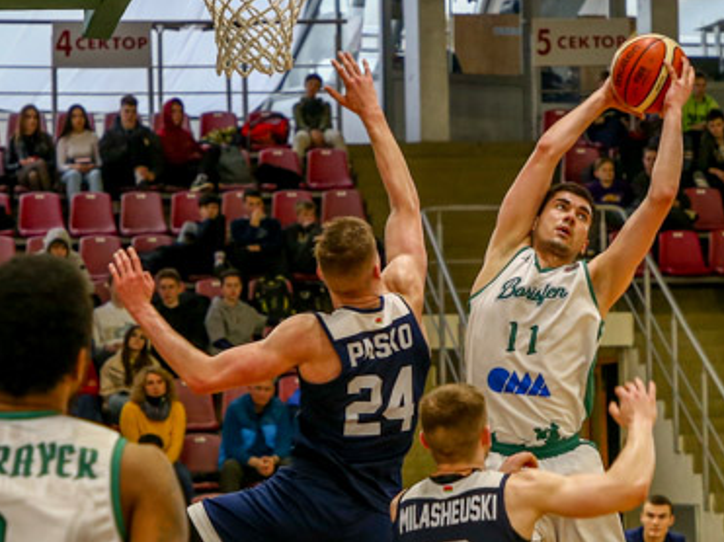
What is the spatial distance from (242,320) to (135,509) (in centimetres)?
1179

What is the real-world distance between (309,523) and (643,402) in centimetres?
160

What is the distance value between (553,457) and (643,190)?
37.0ft

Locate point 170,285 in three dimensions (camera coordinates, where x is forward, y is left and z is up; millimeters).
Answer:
(14625, 1460, -112)

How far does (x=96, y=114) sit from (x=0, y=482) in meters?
20.7

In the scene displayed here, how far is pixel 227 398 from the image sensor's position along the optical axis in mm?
15341

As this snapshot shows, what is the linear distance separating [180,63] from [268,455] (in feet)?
35.2

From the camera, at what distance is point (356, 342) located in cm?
604

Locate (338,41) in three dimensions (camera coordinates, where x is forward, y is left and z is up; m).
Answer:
(23.29, 0.29, 2.77)

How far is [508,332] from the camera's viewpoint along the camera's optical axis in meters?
6.87

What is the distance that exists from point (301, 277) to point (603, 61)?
7.26 metres

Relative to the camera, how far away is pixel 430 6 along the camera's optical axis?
21.6 metres

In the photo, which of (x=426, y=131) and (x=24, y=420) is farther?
(x=426, y=131)

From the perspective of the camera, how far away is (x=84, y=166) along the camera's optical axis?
59.2 feet

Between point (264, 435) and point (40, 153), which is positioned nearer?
point (264, 435)

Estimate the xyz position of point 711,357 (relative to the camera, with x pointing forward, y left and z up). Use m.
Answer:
(17.11, -3.10, -0.77)

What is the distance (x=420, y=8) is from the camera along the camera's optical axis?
2154 centimetres

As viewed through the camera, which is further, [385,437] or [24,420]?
[385,437]

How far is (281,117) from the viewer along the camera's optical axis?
19632 millimetres

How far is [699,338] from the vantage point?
17.4 metres

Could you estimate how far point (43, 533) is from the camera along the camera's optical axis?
3.04 meters

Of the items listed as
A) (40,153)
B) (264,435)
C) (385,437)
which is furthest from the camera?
(40,153)

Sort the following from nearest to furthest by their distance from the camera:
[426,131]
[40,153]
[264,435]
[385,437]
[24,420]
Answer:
[24,420]
[385,437]
[264,435]
[40,153]
[426,131]
